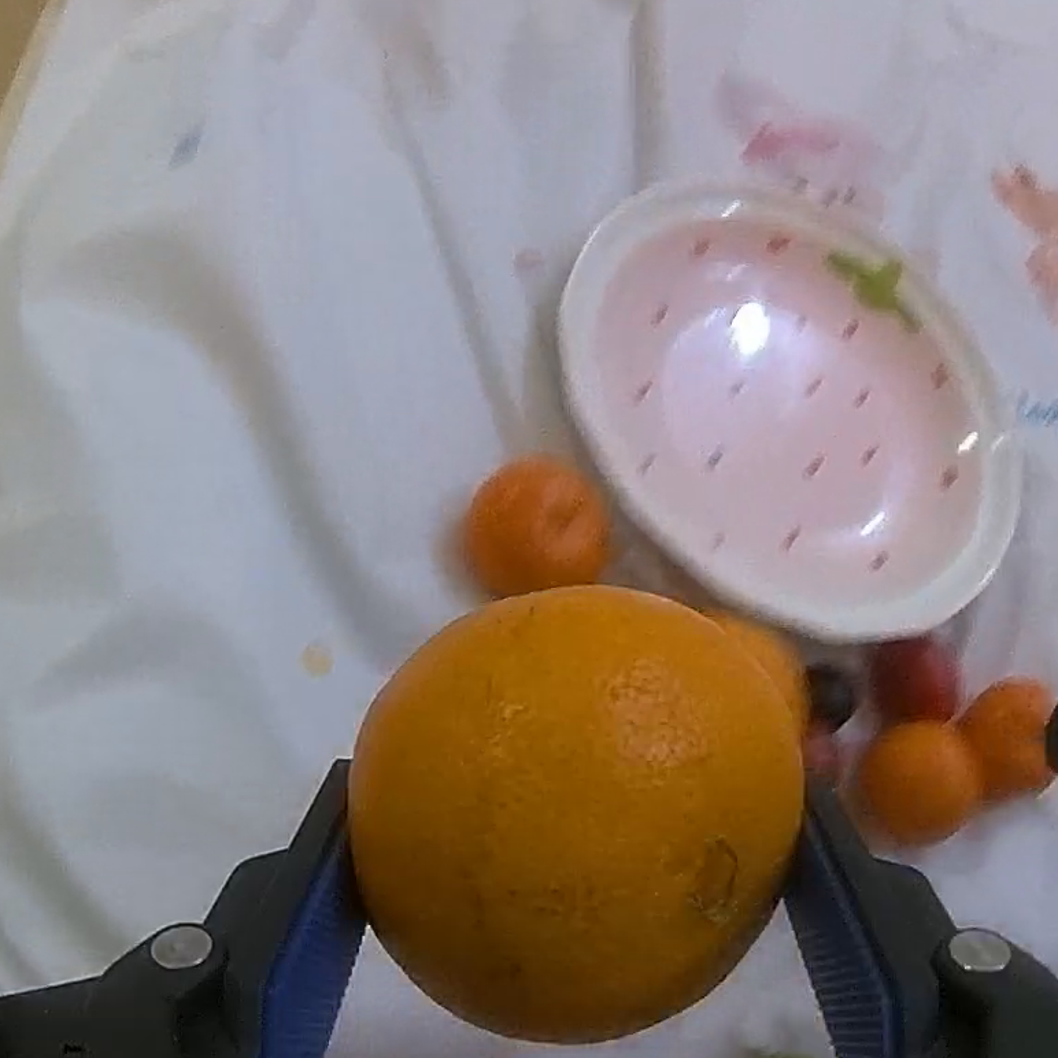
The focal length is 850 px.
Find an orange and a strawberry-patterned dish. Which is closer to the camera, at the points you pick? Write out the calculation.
Orange: pixel (576, 777), depth ~ 9.0 cm
Strawberry-patterned dish: pixel (781, 399), depth ~ 32.5 cm
Compare the depths: 9.0 < 32.5
Answer: orange
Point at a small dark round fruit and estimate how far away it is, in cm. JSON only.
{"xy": [835, 696], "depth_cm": 27.4}
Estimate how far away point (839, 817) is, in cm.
10.2
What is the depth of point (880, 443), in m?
0.331
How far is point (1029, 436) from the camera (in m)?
0.344
